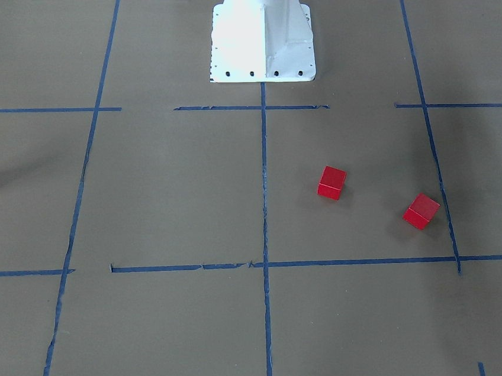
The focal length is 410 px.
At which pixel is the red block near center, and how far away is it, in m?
(331, 183), 0.862 m
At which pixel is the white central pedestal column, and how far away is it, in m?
(252, 40), 1.002 m
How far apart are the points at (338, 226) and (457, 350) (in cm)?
33.4
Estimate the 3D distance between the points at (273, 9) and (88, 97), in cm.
48.6
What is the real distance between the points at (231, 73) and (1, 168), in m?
0.559
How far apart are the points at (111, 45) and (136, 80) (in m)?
0.141
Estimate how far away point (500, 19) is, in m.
1.164
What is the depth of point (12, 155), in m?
0.914
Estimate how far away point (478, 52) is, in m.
1.113
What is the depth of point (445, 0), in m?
1.185
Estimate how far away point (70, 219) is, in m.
0.856
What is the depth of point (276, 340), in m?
0.776
